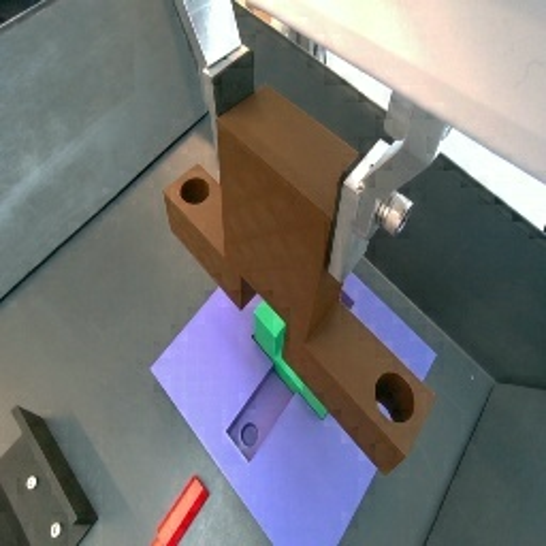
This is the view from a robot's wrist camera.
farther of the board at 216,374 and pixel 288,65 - Pixel 288,65.
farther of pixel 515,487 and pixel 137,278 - Pixel 137,278.
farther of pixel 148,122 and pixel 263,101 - Pixel 148,122.
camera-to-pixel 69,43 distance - 469 mm.
